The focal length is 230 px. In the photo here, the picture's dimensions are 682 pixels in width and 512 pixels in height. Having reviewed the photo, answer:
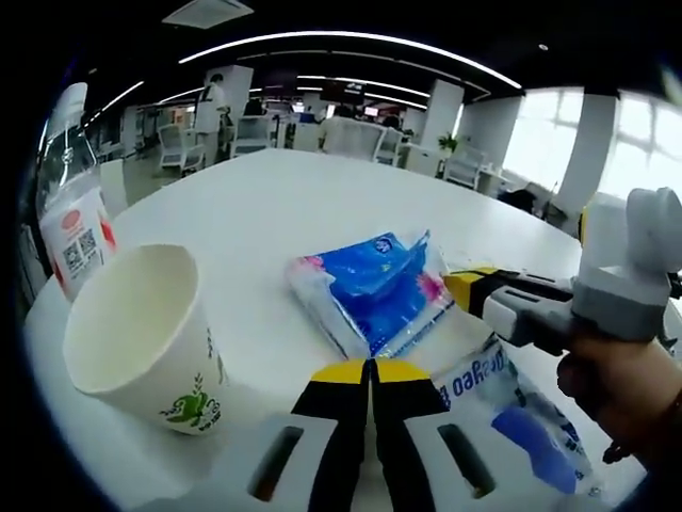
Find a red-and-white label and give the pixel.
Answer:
(75,213)

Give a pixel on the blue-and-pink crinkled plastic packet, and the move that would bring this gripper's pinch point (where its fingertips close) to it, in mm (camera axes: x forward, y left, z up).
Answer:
(373,288), offset (43, -10, 32)

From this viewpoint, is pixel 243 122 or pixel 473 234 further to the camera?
pixel 243 122

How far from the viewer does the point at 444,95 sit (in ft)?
13.04

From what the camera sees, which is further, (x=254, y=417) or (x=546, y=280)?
(x=546, y=280)

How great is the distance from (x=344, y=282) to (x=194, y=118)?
10.468 ft

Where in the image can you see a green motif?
[193,408]

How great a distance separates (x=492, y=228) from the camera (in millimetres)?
427

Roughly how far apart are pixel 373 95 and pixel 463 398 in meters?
6.13

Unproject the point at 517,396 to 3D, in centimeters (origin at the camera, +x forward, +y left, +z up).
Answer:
(11.3, -11.1, -9.5)

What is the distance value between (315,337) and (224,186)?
0.37 metres

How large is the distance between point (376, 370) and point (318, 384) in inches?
1.15

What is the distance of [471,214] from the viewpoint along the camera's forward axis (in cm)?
47.0

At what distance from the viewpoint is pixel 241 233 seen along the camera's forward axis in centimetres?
23.4

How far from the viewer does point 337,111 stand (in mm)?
2576

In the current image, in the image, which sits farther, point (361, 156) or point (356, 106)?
point (356, 106)

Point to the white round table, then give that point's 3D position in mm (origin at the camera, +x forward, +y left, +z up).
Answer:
(320, 203), at (342, 67, 94)

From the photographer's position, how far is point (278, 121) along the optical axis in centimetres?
255.1

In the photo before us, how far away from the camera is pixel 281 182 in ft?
1.32

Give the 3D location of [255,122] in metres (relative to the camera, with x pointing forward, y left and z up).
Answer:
(1.959, 1.211, 1.582)

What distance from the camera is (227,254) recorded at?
0.20 meters
